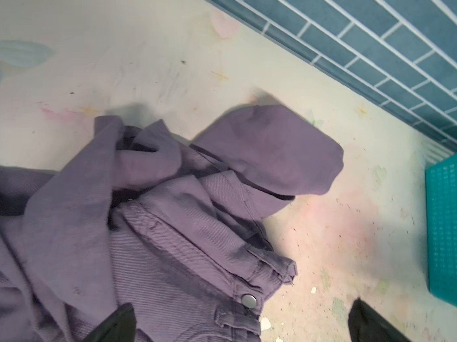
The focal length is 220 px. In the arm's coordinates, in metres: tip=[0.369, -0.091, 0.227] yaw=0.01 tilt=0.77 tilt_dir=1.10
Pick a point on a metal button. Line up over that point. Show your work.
Metal button: at (248, 300)
Where the gripper would land: (179, 264)
Error right in the picture ≈ 0.076 m
Error up in the picture ≈ -0.040 m
Picture right, in the arm's axes = (cos(yaw), sin(yaw)) = (cos(0.01), sin(0.01)) = (1.000, 0.010)
Picture up, in the arm's axes = (-sin(yaw), cos(yaw)) = (-0.010, 1.000)
Move = error right × picture right + error up × picture up = 0.076 × (1.000, 0.010) + (-0.040) × (-0.010, 1.000) = (0.076, -0.039) m
New position = tip + move = (0.369, -0.091) + (0.076, -0.039) = (0.445, -0.130) m
Distance to move = √(0.076² + (-0.039)²) = 0.085 m
Lined up before moving (within 0.02 m)? 0.085 ≥ 0.02, so no
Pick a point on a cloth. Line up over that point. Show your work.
Cloth: at (140, 227)
Where the gripper would land: (179, 264)
Error right in the picture ≈ -0.042 m
Error up in the picture ≈ 0.036 m
Picture right, in the arm's axes = (cos(yaw), sin(yaw)) = (cos(0.01), sin(0.01)) = (1.000, 0.010)
Picture up, in the arm's axes = (-sin(yaw), cos(yaw)) = (-0.010, 1.000)
Move = error right × picture right + error up × picture up = -0.042 × (1.000, 0.010) + 0.036 × (-0.010, 1.000) = (-0.042, 0.036) m
New position = tip + move = (0.369, -0.091) + (-0.042, 0.036) = (0.327, -0.055) m
Distance to move = √((-0.042)² + 0.036²) = 0.055 m
Lined up before moving (within 0.02 m)? 0.055 ≥ 0.02, so no
